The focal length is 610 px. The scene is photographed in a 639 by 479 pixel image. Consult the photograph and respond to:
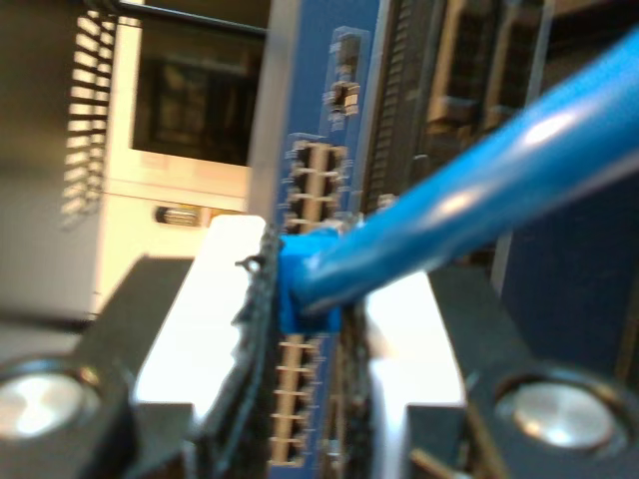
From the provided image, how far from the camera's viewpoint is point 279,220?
330 mm

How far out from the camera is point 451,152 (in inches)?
12.86

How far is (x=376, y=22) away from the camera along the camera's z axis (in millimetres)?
316

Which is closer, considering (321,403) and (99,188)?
(321,403)

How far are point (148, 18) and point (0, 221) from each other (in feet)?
2.092

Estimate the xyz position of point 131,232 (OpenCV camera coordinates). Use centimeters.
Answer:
(-90.0, -2.4, 281.4)

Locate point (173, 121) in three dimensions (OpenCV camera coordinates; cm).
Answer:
(-66.6, -50.4, 265.1)

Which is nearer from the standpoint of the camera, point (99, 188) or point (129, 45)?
point (99, 188)

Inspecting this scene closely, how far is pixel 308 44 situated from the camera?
1.035 feet

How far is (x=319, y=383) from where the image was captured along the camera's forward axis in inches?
13.90

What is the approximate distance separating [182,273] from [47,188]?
1.315ft

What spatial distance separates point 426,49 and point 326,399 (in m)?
0.203

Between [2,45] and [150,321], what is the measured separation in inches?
12.38

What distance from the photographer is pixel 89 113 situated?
557mm

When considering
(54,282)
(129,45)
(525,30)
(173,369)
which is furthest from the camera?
(129,45)

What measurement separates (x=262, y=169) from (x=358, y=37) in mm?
119

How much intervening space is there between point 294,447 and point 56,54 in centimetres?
31.6

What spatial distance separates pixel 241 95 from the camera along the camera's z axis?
267.9cm

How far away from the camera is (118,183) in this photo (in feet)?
9.041

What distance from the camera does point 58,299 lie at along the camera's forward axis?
0.500 m

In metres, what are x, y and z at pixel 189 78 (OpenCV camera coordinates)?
(-0.589, -0.681, 2.619)

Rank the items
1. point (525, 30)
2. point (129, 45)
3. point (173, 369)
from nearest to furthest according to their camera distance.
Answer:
1. point (173, 369)
2. point (525, 30)
3. point (129, 45)

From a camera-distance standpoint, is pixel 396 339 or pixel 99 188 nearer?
pixel 396 339
